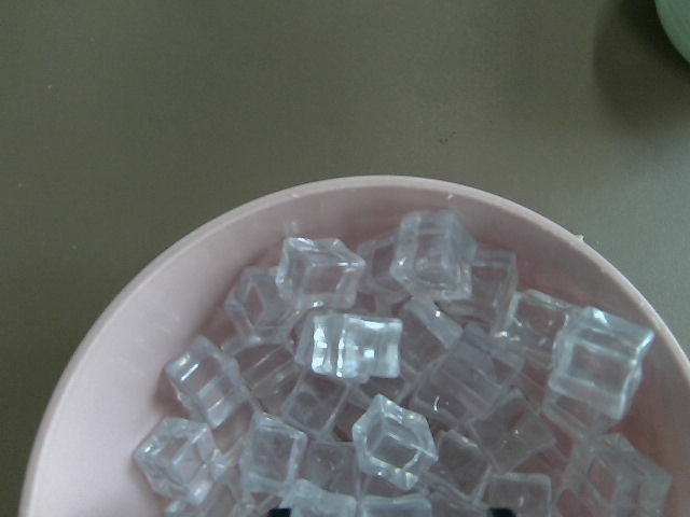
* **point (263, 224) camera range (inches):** 6
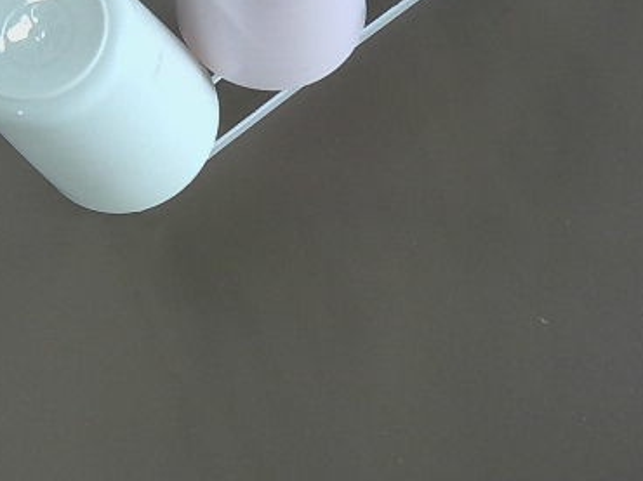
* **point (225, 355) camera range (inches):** 15
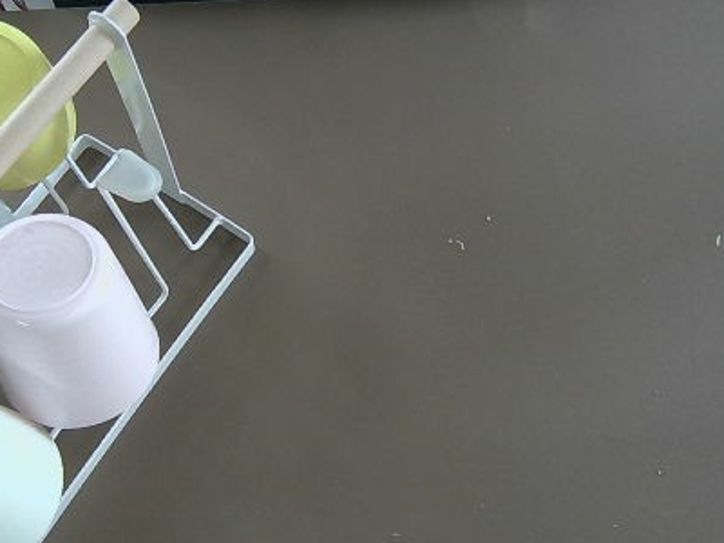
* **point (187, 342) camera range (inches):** 19
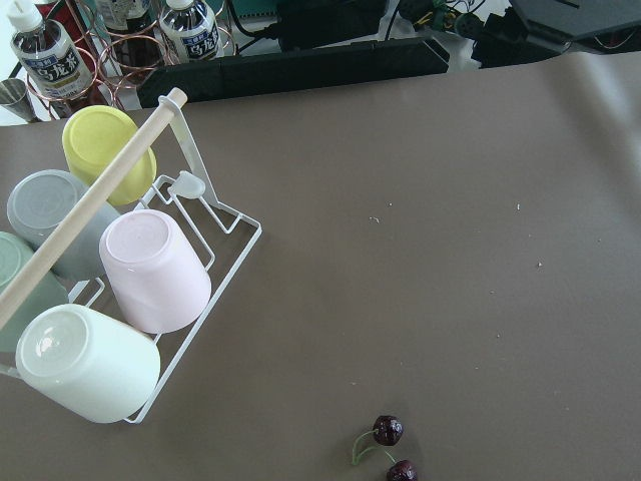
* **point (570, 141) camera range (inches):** 22
